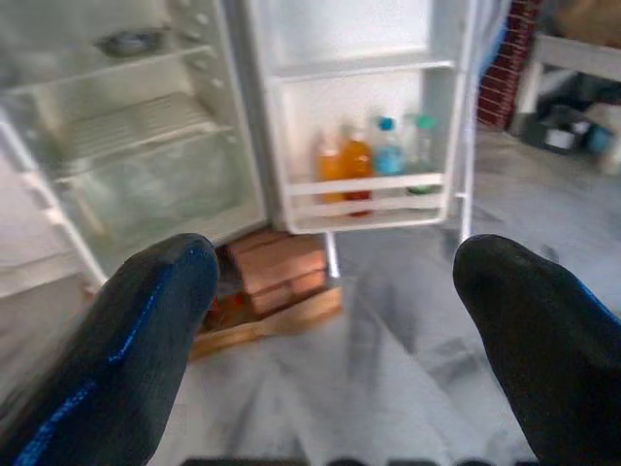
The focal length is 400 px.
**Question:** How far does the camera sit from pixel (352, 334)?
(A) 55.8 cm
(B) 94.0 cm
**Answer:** (B) 94.0 cm

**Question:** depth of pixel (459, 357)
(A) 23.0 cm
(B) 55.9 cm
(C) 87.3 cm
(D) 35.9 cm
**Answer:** (C) 87.3 cm

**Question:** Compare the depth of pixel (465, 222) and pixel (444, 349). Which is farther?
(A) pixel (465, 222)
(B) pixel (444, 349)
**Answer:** (A) pixel (465, 222)

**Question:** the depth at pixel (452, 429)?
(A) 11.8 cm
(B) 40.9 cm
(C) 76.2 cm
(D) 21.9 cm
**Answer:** (C) 76.2 cm

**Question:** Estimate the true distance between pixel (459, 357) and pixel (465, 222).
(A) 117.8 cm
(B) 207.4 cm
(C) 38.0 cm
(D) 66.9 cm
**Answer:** (C) 38.0 cm

